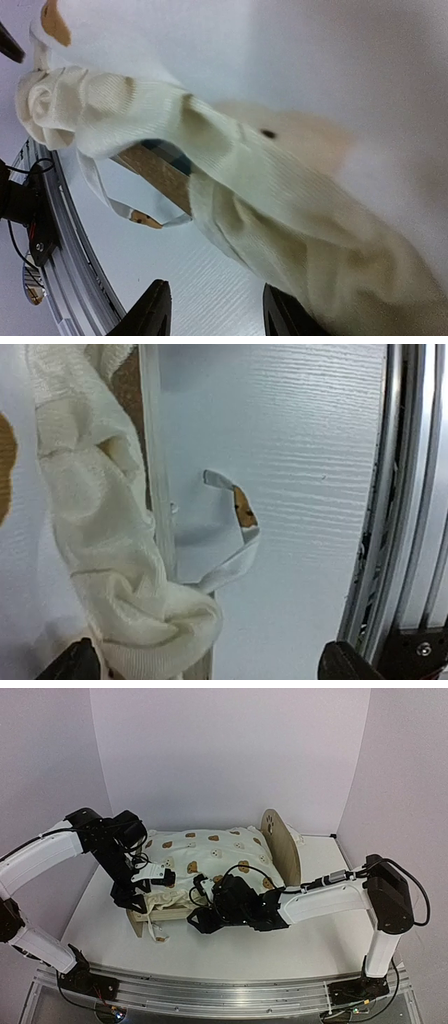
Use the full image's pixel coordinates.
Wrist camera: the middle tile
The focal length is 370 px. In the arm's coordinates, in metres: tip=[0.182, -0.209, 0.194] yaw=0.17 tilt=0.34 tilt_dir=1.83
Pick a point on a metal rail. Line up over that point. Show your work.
Metal rail: at (431, 435)
Spot straight below the gripper: (220, 517)
Offset right in the picture: about 0.165 m
Offset up in the picture: about 0.064 m
Picture right, in the arm's axes = (cos(yaw), sin(yaw)) = (cos(0.17), sin(0.17)) = (0.986, 0.169)
Picture up, in the arm's axes = (-sin(yaw), cos(yaw)) = (-0.169, 0.986)
Move = offset right * picture right + offset up * picture up = 0.165 * (0.986, 0.169) + 0.064 * (-0.169, 0.986) = (0.152, 0.091) m
Target = tip + move = (0.182, -0.209) + (0.152, 0.091) = (0.334, -0.118) m
Length of the move = sqrt(0.152^2 + 0.091^2) = 0.177 m
Already lined up (within 0.02 m)? 0.177 >= 0.02, so no
